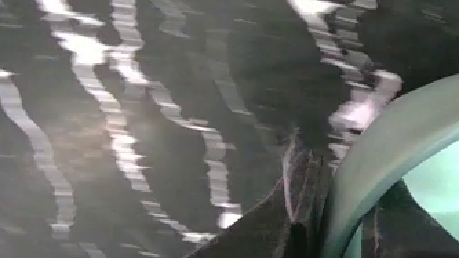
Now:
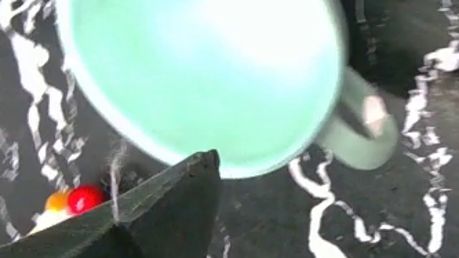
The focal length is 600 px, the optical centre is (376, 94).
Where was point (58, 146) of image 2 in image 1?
out of view
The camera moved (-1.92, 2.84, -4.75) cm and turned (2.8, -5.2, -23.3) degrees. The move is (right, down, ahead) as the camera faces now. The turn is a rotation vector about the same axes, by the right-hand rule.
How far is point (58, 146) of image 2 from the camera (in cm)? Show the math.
In image 1: out of view, so can't triangulate
Depth ≈ 28.5 cm
